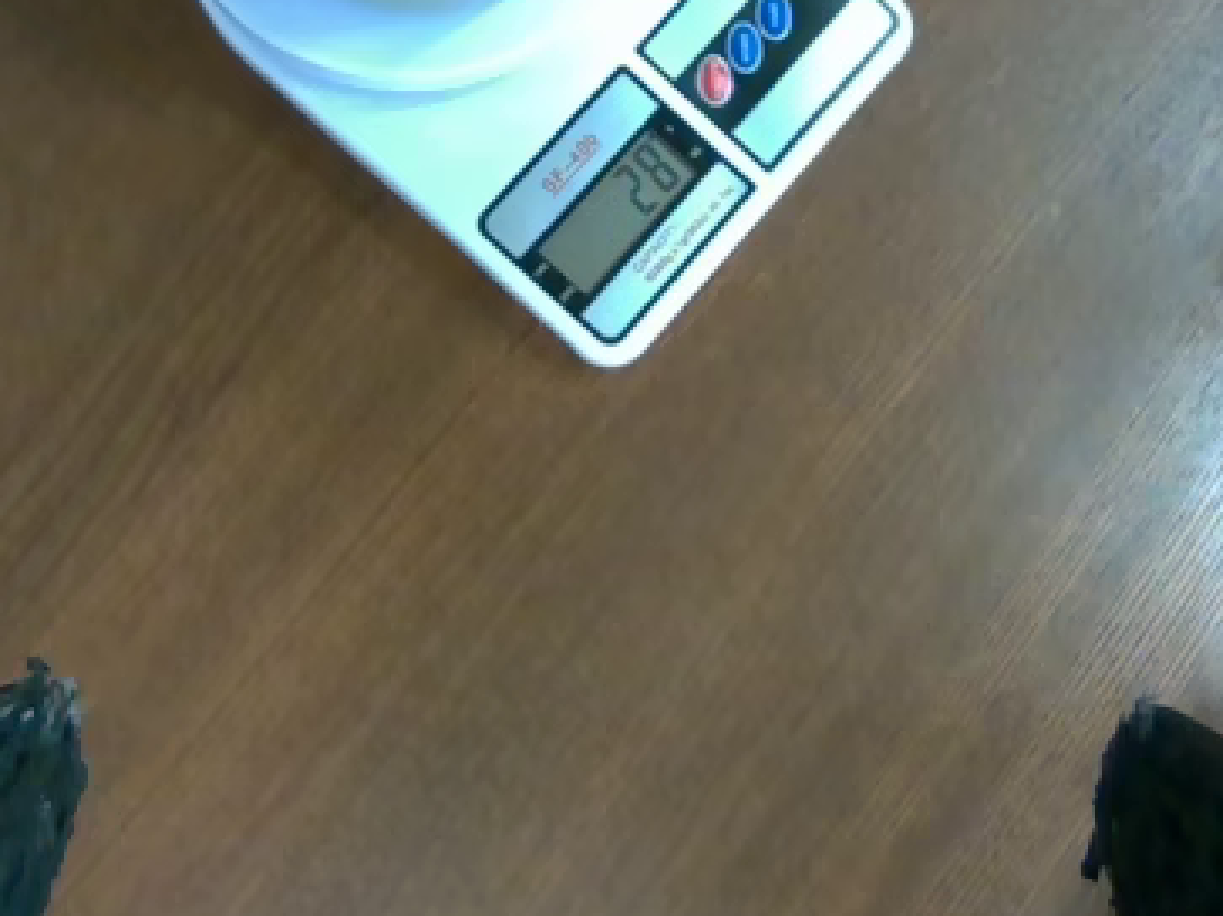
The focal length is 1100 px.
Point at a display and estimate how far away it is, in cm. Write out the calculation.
Position in the image: (631, 197)
Edges: (564, 273), (672, 152)
Apparent size = √((672 − 564)² + (273 − 152)²) = 162 px
Real size ≈ 5.0 cm
Depth = focal length × real size / apparent size = 1100 × 5.0 / 162 = 34.0 cm
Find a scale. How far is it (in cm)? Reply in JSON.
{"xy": [594, 116], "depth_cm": 33.1}
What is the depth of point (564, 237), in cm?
32.7
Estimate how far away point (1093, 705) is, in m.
0.333
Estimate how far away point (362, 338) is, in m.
0.340
